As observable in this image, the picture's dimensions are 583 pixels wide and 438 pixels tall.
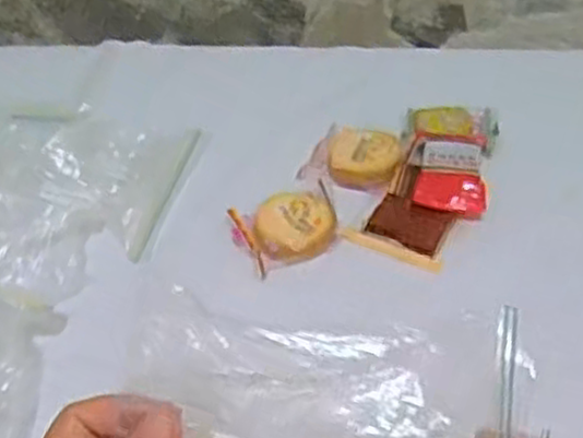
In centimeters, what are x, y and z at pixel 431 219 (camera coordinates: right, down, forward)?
(9.0, 0.0, 51.8)

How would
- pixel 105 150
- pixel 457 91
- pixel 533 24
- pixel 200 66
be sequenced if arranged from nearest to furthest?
pixel 105 150, pixel 457 91, pixel 200 66, pixel 533 24

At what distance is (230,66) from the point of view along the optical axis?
0.666 m

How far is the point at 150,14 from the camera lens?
2.783 ft

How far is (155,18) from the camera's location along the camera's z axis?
2.793 ft

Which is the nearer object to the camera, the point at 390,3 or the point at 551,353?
the point at 551,353

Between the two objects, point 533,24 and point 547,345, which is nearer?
point 547,345

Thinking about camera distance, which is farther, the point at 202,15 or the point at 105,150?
the point at 202,15

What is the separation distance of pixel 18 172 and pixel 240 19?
1.256 feet

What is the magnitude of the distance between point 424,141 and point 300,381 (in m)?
0.301

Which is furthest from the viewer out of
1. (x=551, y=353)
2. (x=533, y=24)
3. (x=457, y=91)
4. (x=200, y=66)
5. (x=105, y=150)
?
(x=533, y=24)

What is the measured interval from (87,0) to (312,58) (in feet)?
1.011

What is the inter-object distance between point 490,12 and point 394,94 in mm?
264

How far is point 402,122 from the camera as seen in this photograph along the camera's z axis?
0.590 m

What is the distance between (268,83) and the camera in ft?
2.097

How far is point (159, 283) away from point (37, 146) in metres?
0.136

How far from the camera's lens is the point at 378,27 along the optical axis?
0.837 metres

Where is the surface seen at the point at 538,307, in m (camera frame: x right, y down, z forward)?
(0.144, 0.052, 0.470)

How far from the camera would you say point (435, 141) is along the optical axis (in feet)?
1.810

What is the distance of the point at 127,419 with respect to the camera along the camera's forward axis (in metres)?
0.302

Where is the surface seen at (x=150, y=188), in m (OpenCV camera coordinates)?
(-0.096, -0.021, 0.542)

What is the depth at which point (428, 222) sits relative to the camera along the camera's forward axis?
51.7 cm

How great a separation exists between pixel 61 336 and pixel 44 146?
14.7 cm
